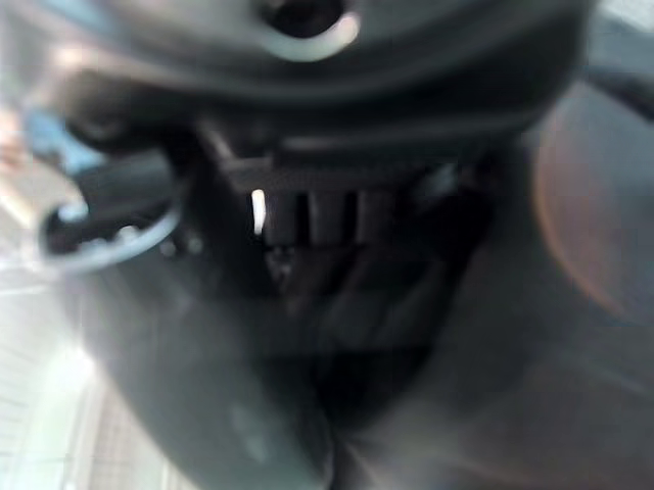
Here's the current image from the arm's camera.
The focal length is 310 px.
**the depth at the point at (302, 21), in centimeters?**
4.8 centimeters or so.

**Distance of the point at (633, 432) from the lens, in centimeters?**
Depth: 6.6 centimeters.

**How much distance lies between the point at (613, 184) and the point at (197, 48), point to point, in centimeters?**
Around 10.6 centimeters.

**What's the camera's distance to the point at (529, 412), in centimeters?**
About 7.3 centimeters.

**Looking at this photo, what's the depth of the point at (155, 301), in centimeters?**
The point at (155, 301) sits about 6.1 centimeters away.

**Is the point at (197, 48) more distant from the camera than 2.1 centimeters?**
Yes

